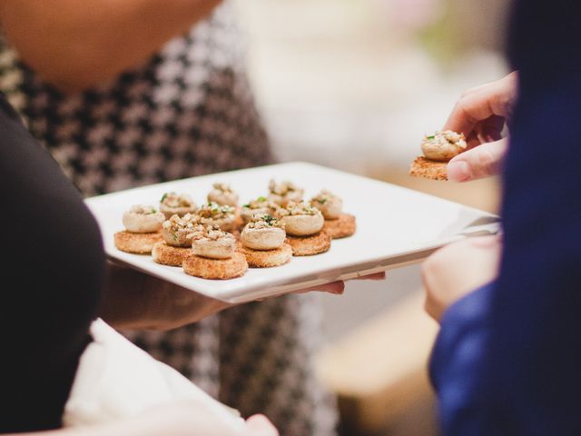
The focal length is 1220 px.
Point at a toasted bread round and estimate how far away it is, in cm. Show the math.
Position in the image: (215, 266)
Edges: (182, 266), (247, 266)
Size in the image = 247 − 182 = 65 px
Physical size ≈ 4.4 cm
Depth = focal length × physical size / size in the image = 1220 × 4.4 / 65 = 82.6 cm
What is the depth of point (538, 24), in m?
0.553
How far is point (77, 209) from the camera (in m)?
0.692
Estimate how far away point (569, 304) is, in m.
0.552
